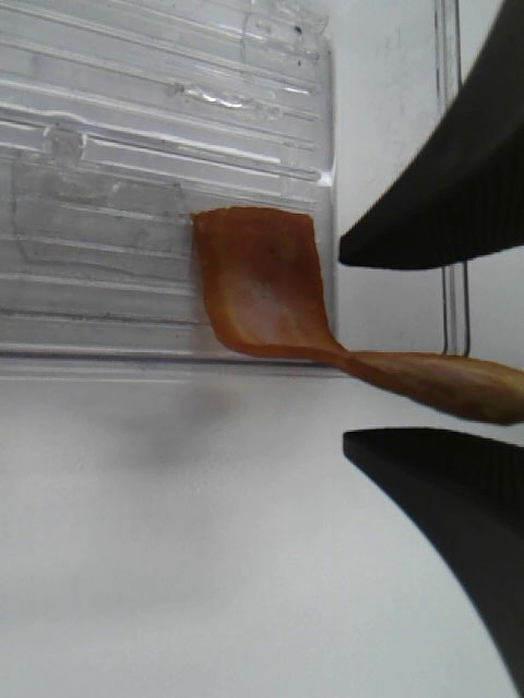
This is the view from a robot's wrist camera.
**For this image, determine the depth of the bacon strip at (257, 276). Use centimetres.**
17.4

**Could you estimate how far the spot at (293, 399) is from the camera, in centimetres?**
18.0

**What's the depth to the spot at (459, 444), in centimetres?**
10.2

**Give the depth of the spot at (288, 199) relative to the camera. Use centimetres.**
18.6

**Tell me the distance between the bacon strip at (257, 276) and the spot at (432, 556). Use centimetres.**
12.1

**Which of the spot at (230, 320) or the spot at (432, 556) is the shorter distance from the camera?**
spot at (230, 320)

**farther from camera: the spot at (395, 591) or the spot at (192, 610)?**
spot at (395, 591)

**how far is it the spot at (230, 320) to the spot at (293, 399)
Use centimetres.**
3.6

